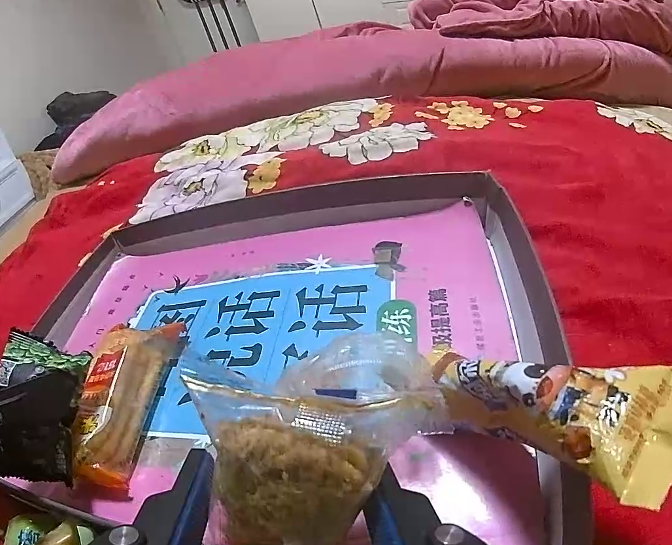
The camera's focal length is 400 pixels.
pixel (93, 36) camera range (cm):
207.0
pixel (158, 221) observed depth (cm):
30.5
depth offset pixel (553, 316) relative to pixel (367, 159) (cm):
-18.7
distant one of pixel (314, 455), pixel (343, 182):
pixel (343, 182)
